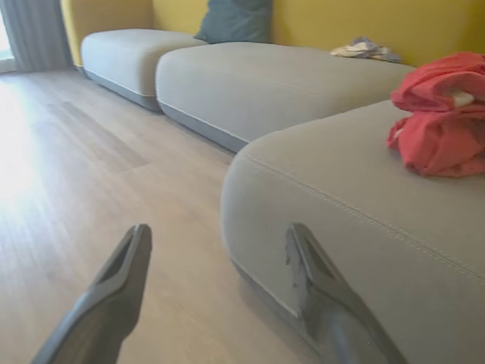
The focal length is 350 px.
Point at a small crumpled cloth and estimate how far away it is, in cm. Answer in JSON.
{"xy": [363, 49], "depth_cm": 120.2}
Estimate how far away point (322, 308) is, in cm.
8.1
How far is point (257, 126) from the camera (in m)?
1.16
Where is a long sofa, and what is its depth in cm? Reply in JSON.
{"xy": [271, 78], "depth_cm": 108.8}
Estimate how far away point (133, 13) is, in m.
2.47
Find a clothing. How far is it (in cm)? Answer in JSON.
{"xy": [472, 116], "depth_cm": 41.8}
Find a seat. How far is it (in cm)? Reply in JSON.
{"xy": [412, 232], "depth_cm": 39.3}
